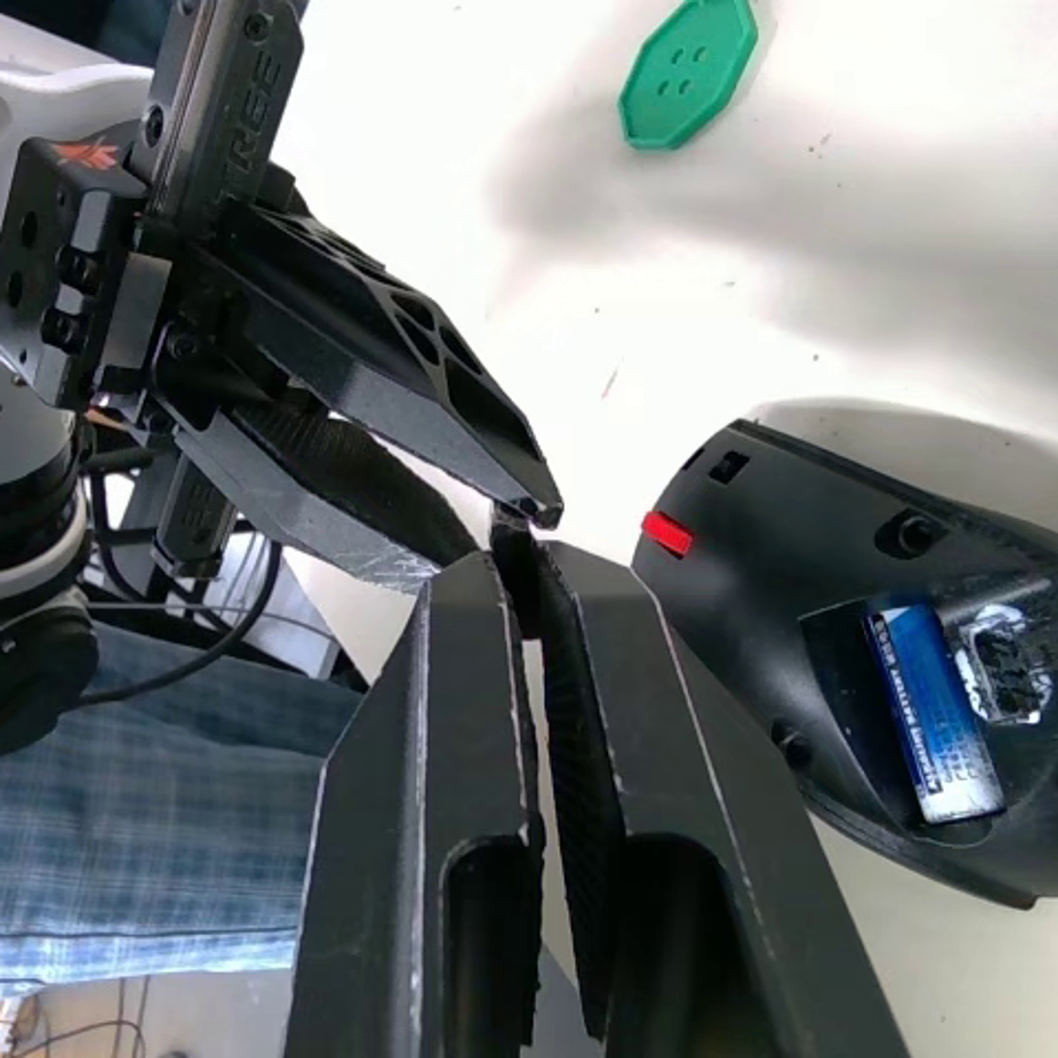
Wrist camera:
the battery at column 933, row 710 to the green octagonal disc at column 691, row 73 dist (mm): 190
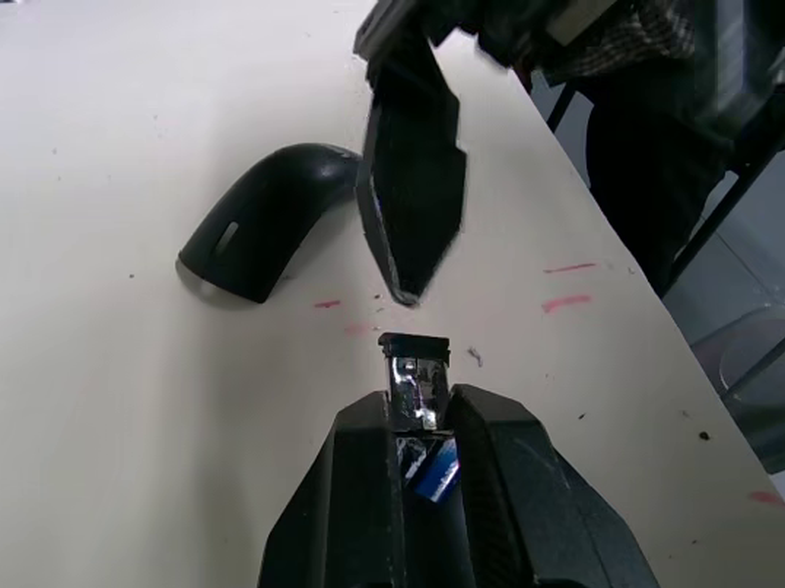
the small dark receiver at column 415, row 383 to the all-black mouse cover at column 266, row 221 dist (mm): 176
